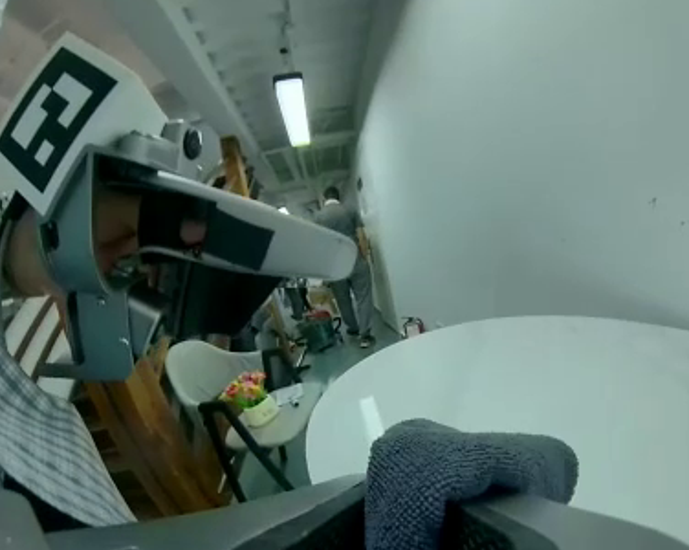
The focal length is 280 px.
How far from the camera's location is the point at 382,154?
2.153 m

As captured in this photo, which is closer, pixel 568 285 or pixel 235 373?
pixel 568 285

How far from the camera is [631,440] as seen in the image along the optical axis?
128 millimetres

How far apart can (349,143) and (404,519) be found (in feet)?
12.335

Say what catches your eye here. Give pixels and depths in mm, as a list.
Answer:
- cloth (449, 475): 59 mm

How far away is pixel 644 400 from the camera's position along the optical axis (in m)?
0.161

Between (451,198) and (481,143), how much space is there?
319mm

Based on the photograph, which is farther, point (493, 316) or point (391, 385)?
point (493, 316)

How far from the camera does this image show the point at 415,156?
148.7 centimetres

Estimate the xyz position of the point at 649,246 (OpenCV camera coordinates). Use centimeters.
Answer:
(52.3, -8.7, 32.1)

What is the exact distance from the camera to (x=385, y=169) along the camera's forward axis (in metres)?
2.113

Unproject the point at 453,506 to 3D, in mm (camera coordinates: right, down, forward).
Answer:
(28, 64, 55)

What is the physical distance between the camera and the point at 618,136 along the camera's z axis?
1.175 ft

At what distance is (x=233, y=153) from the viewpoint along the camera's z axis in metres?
2.669

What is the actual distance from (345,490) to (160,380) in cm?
109.4

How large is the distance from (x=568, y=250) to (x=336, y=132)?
314.2 cm

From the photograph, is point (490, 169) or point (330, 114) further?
point (330, 114)

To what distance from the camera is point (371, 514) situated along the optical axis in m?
0.065
